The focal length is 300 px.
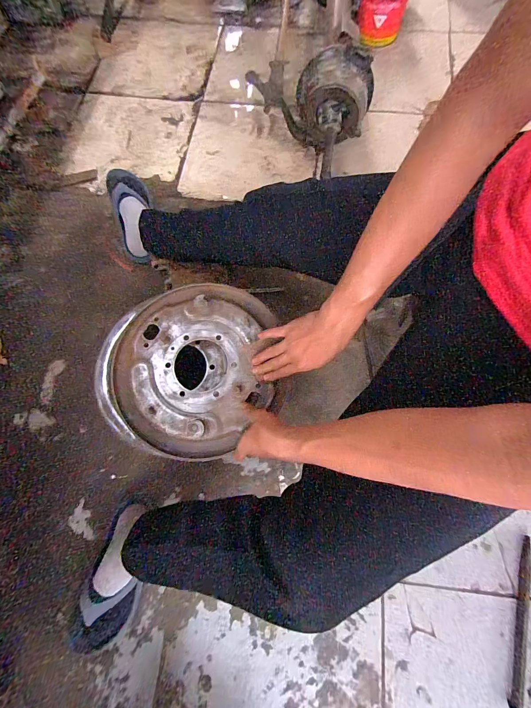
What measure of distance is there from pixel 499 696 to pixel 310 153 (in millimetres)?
1318

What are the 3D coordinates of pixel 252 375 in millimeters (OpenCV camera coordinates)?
(-22, 36, 515)

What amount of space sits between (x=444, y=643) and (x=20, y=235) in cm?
133.3

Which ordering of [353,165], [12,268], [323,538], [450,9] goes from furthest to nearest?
[450,9]
[353,165]
[12,268]
[323,538]

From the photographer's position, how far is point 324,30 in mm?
1124

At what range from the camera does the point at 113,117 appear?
994mm

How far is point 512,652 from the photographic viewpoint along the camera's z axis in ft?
1.792

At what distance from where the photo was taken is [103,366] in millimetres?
543

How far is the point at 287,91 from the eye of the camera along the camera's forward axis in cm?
101.9

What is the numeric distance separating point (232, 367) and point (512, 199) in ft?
1.338

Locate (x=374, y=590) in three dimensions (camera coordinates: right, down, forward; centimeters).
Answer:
(10.4, 22.6, 28.9)

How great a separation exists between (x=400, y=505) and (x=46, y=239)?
1022mm

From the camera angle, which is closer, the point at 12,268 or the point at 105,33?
the point at 12,268

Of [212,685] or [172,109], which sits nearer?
[212,685]

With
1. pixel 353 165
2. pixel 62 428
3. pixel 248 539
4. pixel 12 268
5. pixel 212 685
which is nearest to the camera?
pixel 248 539

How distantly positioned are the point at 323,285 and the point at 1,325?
0.798 metres

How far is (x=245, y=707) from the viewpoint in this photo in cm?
54.3

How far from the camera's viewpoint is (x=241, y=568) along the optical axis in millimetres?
367

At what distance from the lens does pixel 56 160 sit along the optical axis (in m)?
0.912

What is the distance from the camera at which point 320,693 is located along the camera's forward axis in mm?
544

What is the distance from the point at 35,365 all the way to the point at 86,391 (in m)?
0.147

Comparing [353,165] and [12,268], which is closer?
[12,268]

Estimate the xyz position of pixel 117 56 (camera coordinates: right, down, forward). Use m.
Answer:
(-0.517, -1.043, 1.061)
